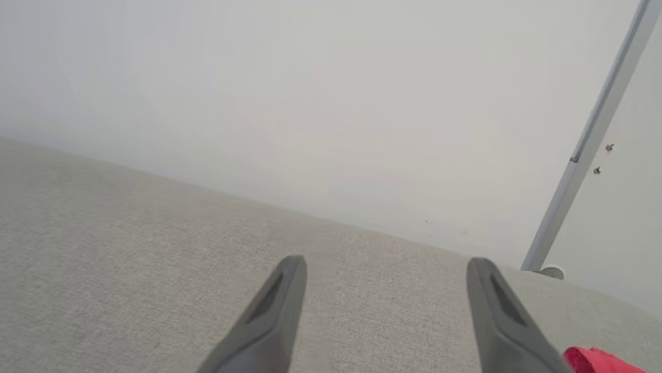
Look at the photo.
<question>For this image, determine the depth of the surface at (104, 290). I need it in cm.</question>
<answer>It's roughly 30.7 centimetres from the lens.</answer>
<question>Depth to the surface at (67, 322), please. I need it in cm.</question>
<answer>That's 27.9 centimetres.</answer>
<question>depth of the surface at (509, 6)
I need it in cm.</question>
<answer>48.2 centimetres or so.</answer>
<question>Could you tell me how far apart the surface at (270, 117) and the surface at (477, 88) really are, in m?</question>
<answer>About 0.288 metres apart.</answer>
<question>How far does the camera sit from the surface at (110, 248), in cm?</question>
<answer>It's 35.0 centimetres away.</answer>
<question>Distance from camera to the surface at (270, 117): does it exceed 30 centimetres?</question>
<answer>Yes.</answer>
